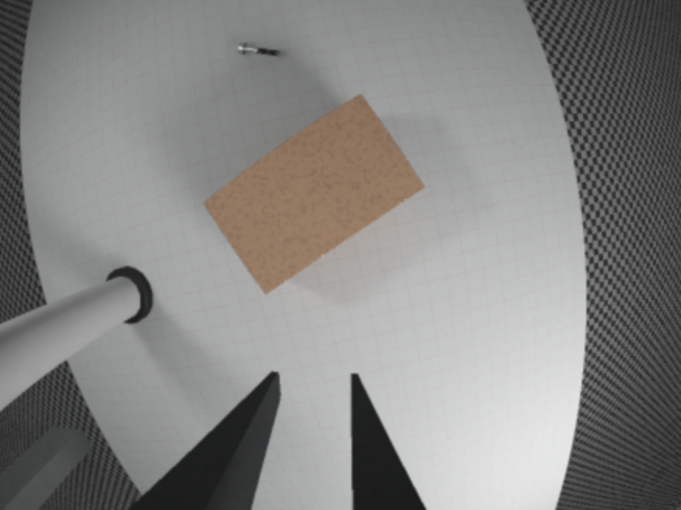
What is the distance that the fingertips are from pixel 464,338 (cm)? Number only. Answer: 42.5
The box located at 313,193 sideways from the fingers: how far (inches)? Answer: left: 0.9
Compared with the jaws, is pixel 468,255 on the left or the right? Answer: right
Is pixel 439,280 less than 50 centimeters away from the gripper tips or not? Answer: Yes
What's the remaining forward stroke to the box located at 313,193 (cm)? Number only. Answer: 24.8
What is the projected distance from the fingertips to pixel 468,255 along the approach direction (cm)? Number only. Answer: 35.5
